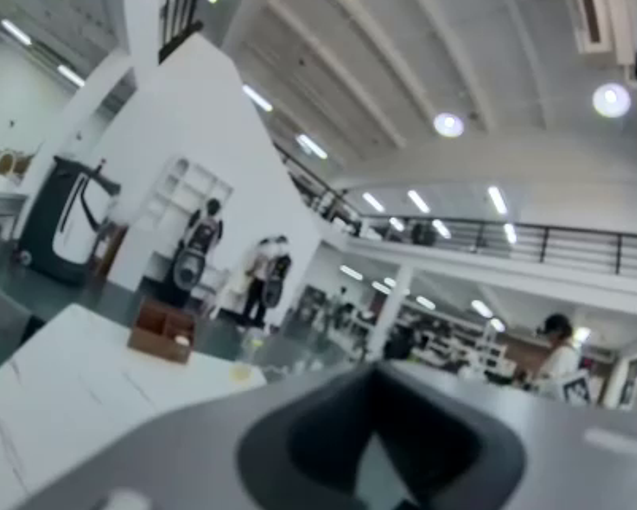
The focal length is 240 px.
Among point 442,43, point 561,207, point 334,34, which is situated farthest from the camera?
point 334,34

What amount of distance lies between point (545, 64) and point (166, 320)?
5799mm

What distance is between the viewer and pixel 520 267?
2909 mm

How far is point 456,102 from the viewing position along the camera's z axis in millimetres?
4420

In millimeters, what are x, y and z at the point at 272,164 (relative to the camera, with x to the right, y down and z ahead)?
(-808, -1512, 3950)

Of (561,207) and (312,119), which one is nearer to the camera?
(561,207)

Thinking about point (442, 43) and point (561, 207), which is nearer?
point (561, 207)

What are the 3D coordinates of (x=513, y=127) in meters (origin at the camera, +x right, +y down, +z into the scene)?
(4.366, -2.992, 3.943)

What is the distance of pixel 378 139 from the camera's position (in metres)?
6.960

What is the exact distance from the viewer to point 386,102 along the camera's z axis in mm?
5602

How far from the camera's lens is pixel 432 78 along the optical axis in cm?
424.1

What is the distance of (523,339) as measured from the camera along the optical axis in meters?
6.193

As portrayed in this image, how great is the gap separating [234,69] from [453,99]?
470.2cm

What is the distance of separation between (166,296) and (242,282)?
1.211 meters

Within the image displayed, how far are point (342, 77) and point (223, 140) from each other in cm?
385.1

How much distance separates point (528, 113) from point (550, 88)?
860 mm

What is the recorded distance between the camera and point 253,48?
5.461 m

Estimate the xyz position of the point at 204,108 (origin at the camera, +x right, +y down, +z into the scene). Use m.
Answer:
(-1.798, -2.145, 3.226)

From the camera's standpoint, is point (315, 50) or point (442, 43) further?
point (315, 50)

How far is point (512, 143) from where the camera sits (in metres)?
3.879

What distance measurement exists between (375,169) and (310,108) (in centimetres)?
290.7

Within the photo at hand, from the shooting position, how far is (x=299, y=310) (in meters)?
7.444

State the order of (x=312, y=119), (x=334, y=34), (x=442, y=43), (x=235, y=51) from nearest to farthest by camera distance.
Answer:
(x=442, y=43) < (x=334, y=34) < (x=235, y=51) < (x=312, y=119)
